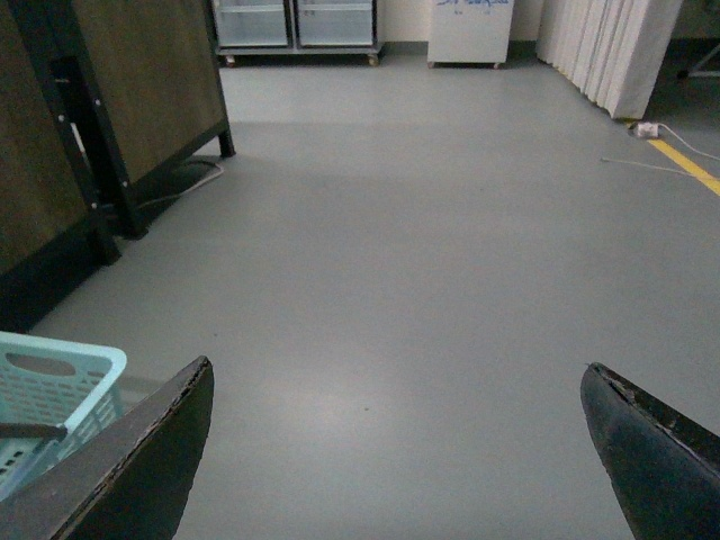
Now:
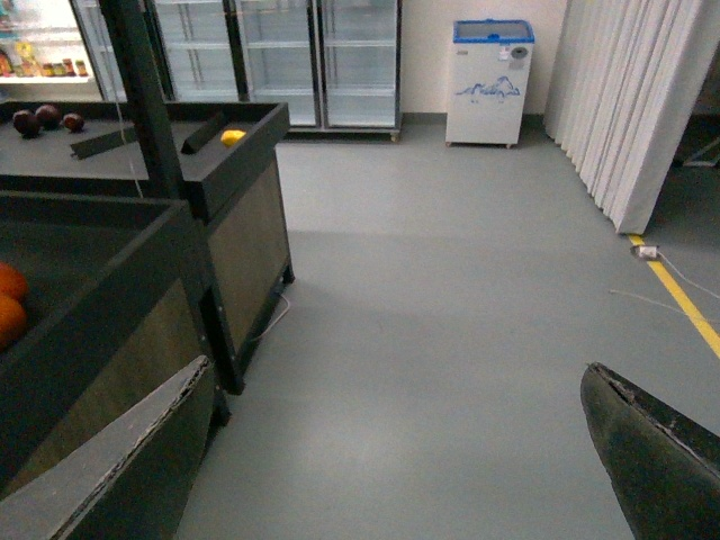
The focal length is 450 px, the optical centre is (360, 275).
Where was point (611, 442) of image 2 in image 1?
on the gripper
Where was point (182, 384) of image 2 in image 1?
on the gripper
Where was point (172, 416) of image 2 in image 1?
on the gripper
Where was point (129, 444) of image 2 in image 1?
on the gripper
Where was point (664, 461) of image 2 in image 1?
on the gripper
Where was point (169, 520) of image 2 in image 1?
on the gripper
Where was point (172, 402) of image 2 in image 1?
on the gripper
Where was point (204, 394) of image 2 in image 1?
on the gripper
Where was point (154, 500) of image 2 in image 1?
on the gripper
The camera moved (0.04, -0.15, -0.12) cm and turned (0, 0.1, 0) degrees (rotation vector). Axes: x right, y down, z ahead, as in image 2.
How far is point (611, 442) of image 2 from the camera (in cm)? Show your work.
Same point in image 1: it moves with the camera, so can't triangulate
Depth by eye ≈ 8.9 cm
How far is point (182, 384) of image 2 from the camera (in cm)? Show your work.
Same point in image 1: it moves with the camera, so can't triangulate
Depth by eye ≈ 8.6 cm
